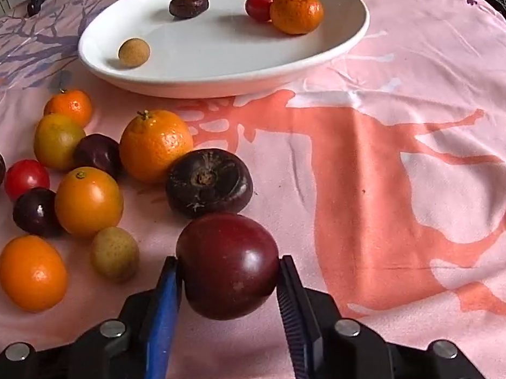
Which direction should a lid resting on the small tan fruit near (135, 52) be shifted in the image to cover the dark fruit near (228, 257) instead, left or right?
right
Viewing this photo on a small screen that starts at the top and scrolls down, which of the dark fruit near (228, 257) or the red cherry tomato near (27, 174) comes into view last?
the dark fruit
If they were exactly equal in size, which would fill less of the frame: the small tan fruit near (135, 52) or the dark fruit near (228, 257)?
the small tan fruit
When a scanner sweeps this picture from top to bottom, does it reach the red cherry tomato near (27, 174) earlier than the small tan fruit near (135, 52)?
no
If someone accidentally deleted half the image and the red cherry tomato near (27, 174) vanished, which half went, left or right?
left
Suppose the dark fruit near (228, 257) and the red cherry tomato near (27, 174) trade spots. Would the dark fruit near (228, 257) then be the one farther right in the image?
no
